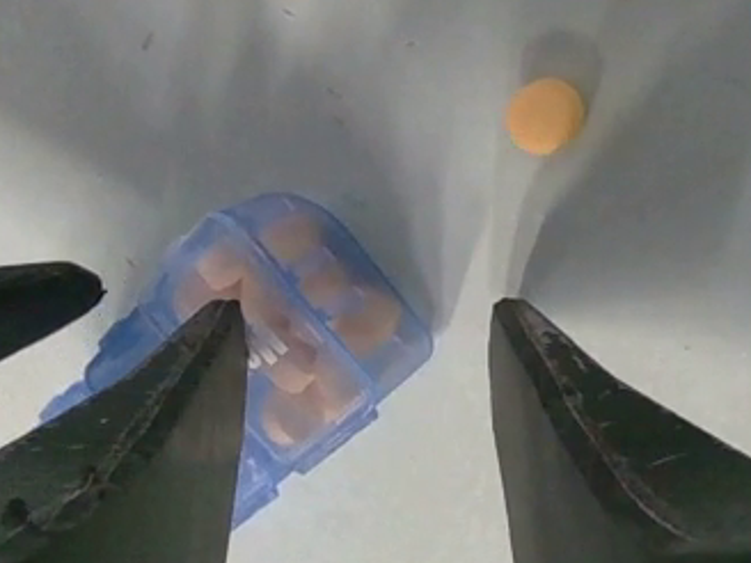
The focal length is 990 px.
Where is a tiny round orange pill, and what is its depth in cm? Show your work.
Position in the image: (548, 106)
Edge pixels: (511, 138), (578, 93)
Apparent span = sqrt((578 - 511)^2 + (138 - 93)^2) = 81 px
True span ≈ 1.1 cm
Depth = focal length * true span / apparent span = 990 * 1.1 / 81 = 13.4 cm
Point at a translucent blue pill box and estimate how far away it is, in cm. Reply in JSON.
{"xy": [340, 339], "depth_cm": 15.5}
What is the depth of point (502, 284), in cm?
15.4
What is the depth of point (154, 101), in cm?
18.0
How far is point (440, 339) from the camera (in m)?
0.163
